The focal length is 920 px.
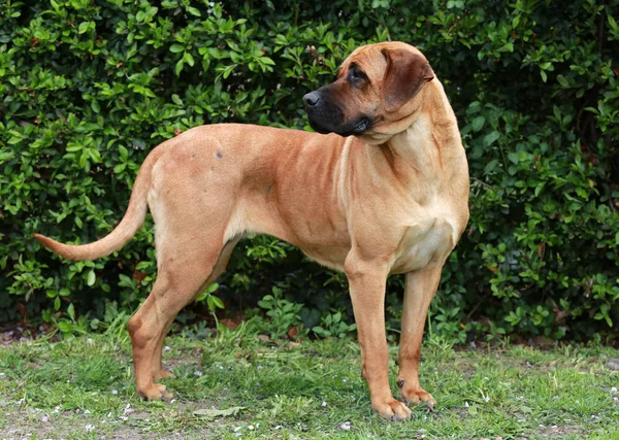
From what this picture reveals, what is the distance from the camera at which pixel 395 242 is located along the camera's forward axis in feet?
14.0

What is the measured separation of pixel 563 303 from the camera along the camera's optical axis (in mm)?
5848

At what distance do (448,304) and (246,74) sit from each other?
2.00 m

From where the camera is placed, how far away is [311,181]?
4754mm

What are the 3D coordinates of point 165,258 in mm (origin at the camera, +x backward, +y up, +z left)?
(-4695, -194, 733)

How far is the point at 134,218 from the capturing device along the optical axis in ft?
15.8

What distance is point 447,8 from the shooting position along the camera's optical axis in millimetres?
5609

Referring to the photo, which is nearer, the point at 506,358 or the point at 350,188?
the point at 350,188

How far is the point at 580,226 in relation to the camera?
5.67m

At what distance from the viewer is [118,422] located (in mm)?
4316

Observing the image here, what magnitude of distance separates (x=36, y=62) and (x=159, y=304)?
2112mm

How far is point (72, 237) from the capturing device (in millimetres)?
6012

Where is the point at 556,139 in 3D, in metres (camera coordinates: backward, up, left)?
(-5.77, 0.50, -1.55)

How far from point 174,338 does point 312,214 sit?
1678 millimetres

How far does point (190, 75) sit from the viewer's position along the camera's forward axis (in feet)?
19.9

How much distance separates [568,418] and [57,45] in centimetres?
382

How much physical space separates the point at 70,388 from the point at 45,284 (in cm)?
136

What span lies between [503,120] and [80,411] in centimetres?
309

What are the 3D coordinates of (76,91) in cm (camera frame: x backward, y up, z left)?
(-600, 84, 151)

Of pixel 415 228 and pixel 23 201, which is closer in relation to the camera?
pixel 415 228
